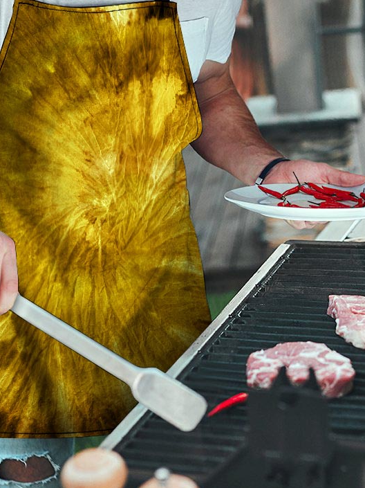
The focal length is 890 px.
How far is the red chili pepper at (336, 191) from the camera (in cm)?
184.5
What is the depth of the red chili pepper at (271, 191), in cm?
186.6
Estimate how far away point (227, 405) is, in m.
1.247
